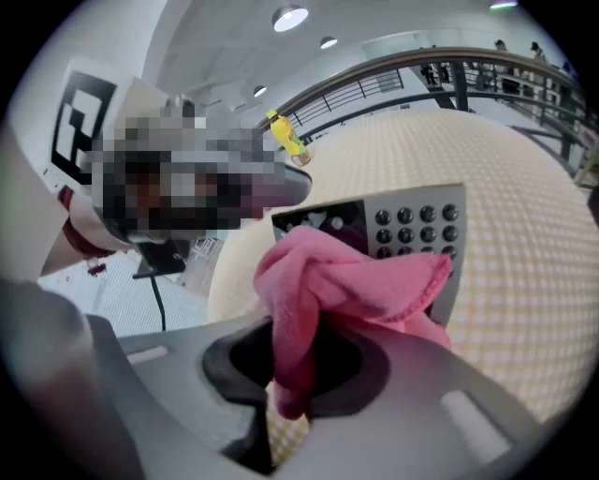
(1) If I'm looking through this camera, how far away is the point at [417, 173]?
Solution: It's roughly 20.0cm from the lens.
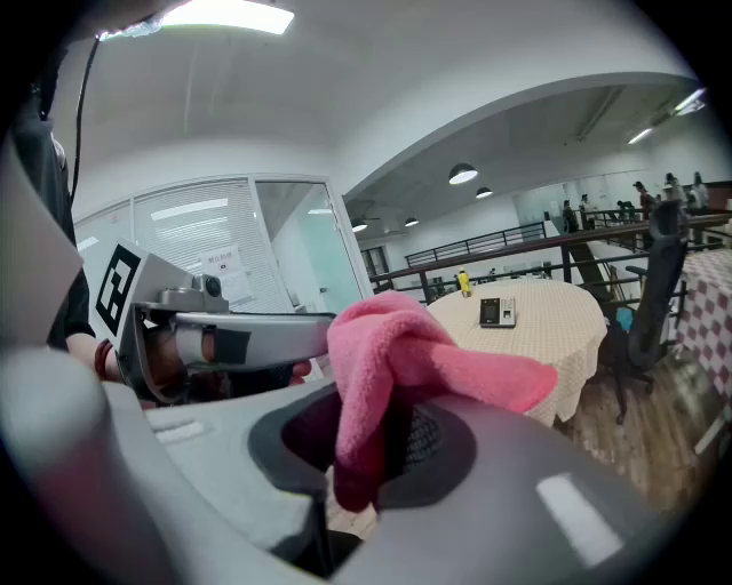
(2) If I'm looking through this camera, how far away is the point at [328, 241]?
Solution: It's roughly 228.2cm from the lens.
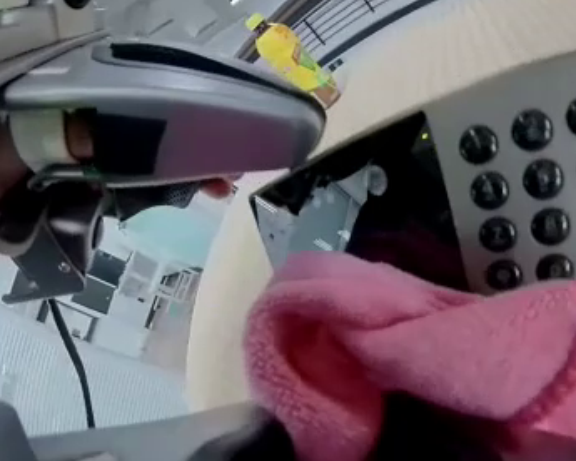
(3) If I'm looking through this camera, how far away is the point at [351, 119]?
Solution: It's roughly 40.1cm from the lens.
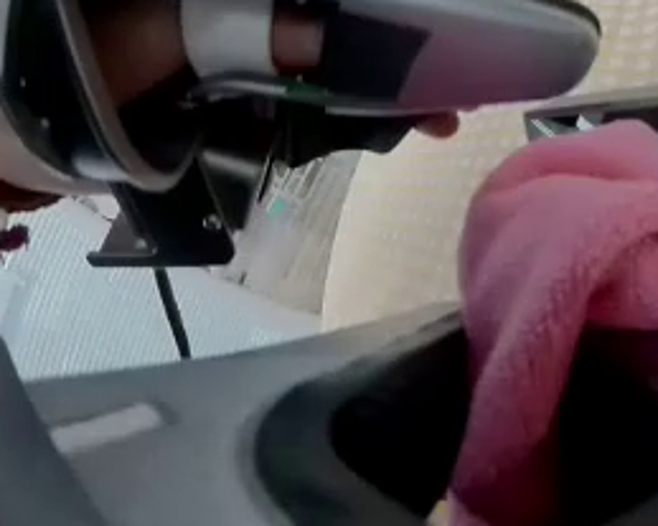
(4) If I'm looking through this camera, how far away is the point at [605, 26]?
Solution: It's roughly 23.0cm from the lens.
